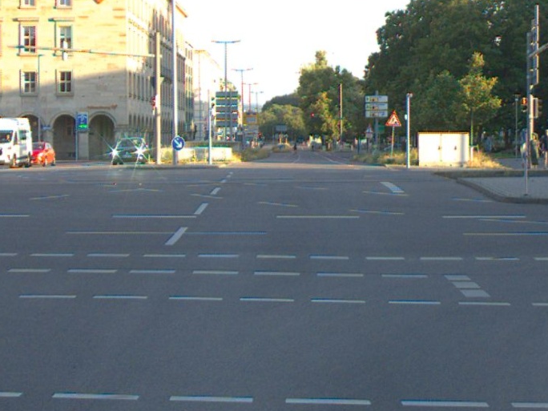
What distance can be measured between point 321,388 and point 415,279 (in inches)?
236

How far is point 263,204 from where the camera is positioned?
26148 millimetres

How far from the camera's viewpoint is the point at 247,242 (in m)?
18.0

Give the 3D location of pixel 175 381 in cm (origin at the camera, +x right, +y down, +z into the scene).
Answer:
(-63, 107, 837)

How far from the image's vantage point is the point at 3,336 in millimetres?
10077

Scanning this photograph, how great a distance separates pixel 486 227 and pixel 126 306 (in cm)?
983

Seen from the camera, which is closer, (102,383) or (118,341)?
(102,383)

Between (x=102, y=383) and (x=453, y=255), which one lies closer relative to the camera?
(x=102, y=383)

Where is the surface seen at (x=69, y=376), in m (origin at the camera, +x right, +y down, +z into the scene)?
(-1.32, 1.05, 8.47)

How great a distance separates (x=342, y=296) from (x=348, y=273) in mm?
1963

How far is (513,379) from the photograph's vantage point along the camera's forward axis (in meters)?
8.58

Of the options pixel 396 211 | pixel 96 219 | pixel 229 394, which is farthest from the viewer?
pixel 396 211

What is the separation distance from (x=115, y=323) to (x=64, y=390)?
285 cm

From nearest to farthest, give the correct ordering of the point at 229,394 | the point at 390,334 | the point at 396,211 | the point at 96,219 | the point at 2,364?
the point at 229,394
the point at 2,364
the point at 390,334
the point at 96,219
the point at 396,211

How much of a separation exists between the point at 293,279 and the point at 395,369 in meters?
5.08

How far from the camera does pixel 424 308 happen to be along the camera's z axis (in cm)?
1177

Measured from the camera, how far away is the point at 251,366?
8.89m

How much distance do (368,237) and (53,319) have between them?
28.1ft

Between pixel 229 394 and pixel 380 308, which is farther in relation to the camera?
pixel 380 308

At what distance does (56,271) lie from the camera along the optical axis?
14525 millimetres

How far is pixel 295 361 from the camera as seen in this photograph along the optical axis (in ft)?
29.9

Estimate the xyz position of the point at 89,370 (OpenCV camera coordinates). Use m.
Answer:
(-1.22, 1.04, 8.67)

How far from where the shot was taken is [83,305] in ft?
38.5
